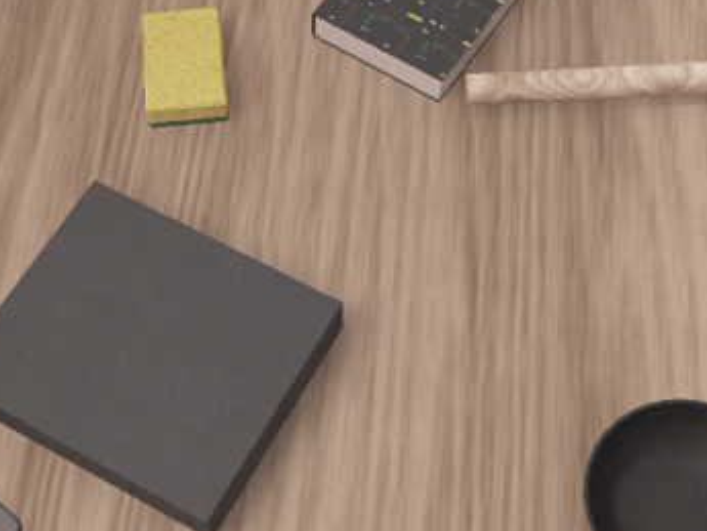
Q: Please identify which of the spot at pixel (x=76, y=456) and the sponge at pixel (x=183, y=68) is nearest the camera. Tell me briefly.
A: That's the spot at pixel (x=76, y=456).
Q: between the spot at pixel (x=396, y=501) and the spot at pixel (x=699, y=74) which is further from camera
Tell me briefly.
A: Probably the spot at pixel (x=699, y=74).
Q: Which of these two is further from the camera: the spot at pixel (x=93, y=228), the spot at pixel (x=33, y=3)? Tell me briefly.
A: My answer is the spot at pixel (x=33, y=3).
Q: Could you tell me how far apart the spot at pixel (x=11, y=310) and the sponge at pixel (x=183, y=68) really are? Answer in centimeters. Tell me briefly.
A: I get 25.2 cm.
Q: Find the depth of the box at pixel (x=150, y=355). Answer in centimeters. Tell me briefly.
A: The depth is 85.5 cm.
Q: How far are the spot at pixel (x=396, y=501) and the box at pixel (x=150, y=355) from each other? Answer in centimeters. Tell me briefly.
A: Around 20.0 cm.
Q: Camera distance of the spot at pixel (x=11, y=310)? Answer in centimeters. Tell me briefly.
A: I'd estimate 87.1 cm.
